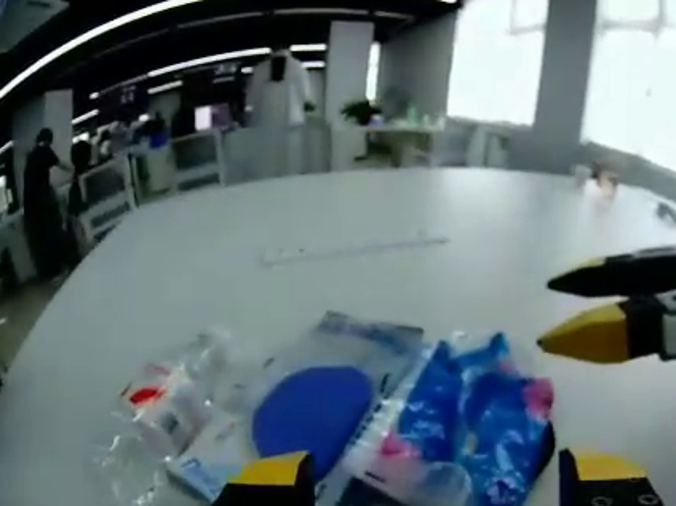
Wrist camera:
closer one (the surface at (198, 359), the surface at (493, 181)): The surface at (198, 359)
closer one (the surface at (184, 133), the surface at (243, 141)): The surface at (243, 141)
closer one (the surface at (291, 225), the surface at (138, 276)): The surface at (138, 276)
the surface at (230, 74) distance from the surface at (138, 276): 304.1 centimetres
